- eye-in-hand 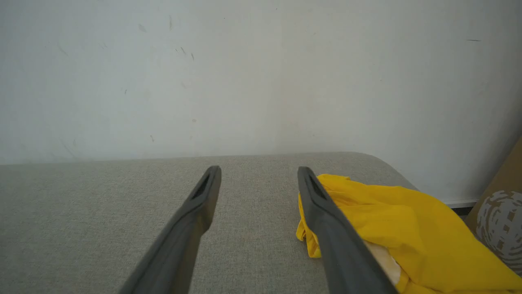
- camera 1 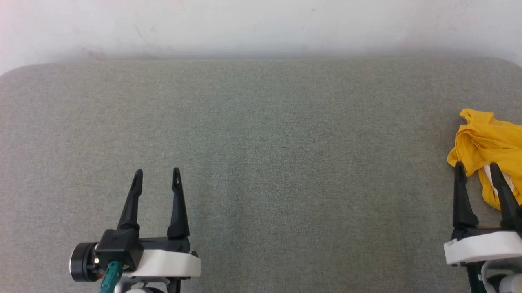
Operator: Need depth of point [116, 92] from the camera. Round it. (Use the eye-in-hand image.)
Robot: 19 in
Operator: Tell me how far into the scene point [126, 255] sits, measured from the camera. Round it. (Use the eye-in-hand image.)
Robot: 8 in
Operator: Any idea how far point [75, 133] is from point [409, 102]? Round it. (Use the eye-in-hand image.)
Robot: 35 in
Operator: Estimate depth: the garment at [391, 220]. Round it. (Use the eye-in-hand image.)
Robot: 8 in
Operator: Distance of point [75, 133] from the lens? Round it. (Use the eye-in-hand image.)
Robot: 21 in
